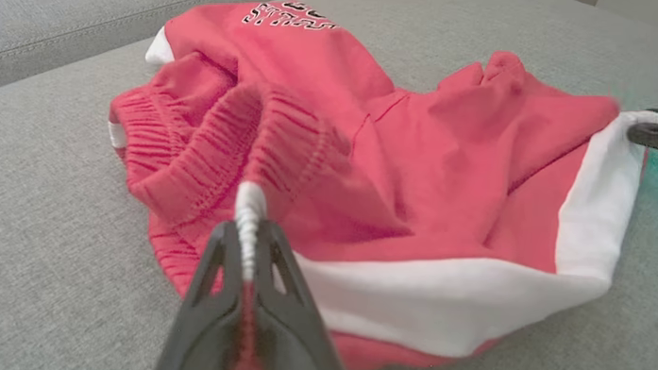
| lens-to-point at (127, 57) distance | 32 cm |
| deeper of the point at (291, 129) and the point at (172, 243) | The point at (172, 243) |
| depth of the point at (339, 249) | 13 cm |
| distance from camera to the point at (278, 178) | 11 cm |
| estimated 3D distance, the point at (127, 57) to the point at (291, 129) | 26 cm |
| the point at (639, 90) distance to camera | 37 cm |
